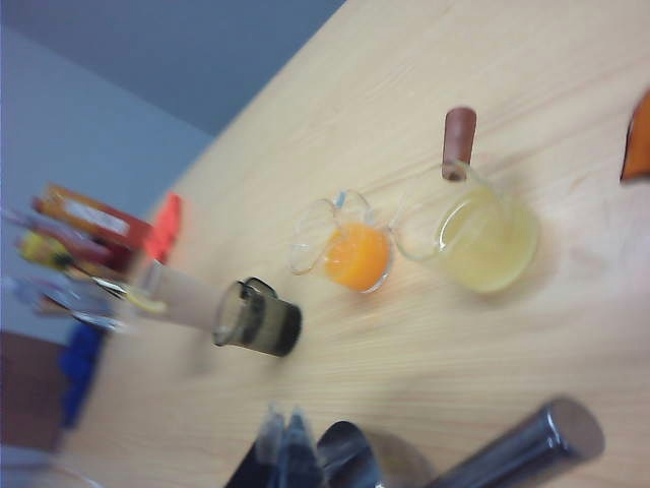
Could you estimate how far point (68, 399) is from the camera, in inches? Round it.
It's 44 inches away.
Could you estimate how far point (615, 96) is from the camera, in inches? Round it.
It's 10 inches away.
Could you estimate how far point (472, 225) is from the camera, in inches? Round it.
It's 11 inches away.
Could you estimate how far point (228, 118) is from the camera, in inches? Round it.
It's 103 inches away.
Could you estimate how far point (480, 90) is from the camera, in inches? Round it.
It's 14 inches away.
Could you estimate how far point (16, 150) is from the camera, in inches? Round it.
It's 86 inches away.
